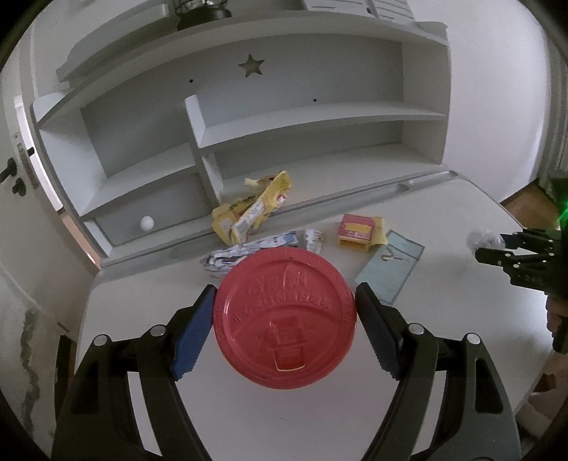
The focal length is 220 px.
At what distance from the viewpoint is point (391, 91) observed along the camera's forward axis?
0.399 metres

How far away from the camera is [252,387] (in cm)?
16.5

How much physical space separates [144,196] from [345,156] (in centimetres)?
41.7

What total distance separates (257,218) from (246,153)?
0.711 ft

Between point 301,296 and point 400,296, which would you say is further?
point 400,296

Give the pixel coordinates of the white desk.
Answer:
(248, 418)

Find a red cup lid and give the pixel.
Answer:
(284, 323)

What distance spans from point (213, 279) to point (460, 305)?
0.310m

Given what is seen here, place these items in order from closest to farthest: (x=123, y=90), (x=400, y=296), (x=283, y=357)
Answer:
(x=283, y=357) → (x=400, y=296) → (x=123, y=90)

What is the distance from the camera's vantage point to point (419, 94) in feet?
1.180

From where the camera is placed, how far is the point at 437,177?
36.6 centimetres

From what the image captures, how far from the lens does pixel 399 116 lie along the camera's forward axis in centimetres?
30.9

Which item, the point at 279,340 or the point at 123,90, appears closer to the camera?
the point at 279,340

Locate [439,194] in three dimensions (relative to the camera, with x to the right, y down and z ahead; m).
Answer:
(0.290, -0.071, 0.326)

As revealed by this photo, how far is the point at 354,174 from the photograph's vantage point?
1.304 feet

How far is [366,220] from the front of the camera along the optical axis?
0.906ft

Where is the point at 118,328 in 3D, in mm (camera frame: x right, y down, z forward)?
(-231, 134, 217)

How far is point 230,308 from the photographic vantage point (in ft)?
0.333

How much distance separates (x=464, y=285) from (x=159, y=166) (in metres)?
0.482
